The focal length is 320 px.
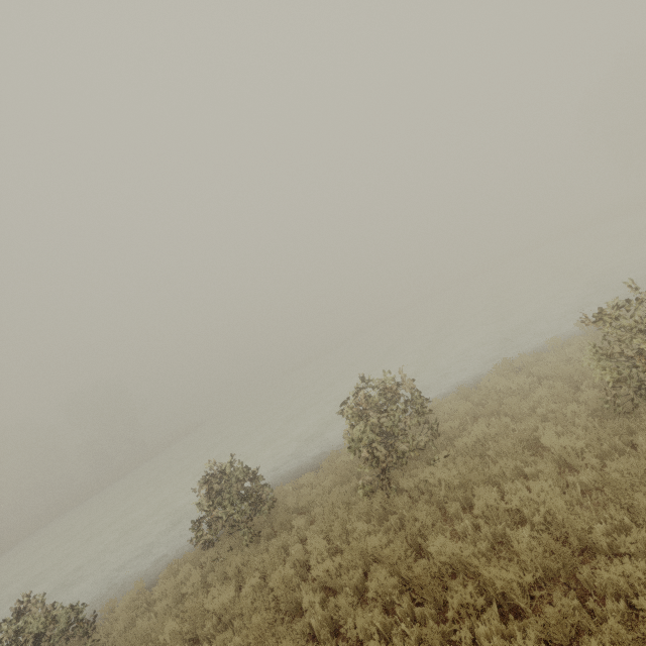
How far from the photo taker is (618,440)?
6059 millimetres

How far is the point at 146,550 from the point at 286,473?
6.82 metres

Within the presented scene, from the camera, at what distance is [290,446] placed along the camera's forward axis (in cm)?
1809

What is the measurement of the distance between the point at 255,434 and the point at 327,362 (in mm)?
24879

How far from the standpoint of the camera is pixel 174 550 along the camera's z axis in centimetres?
1239

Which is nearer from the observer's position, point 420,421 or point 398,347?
point 420,421

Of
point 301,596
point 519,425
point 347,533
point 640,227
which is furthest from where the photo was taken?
point 640,227

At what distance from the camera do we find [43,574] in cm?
1842

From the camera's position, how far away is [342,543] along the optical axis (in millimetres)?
7172

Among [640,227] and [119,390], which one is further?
[119,390]

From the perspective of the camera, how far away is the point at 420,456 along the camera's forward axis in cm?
921

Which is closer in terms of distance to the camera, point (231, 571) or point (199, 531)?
point (231, 571)

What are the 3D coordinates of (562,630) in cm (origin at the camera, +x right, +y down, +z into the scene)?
(293, 375, 394)

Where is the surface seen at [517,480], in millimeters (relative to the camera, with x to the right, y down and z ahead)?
(4100, 3334, 6816)

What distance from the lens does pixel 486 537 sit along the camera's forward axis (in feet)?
18.8

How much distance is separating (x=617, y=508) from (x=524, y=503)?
135cm

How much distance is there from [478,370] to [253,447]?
15.9 meters

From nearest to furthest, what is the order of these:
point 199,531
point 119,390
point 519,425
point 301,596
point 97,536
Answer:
point 301,596 → point 519,425 → point 199,531 → point 97,536 → point 119,390

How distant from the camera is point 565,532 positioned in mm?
5289

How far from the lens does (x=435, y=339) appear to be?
90.8ft
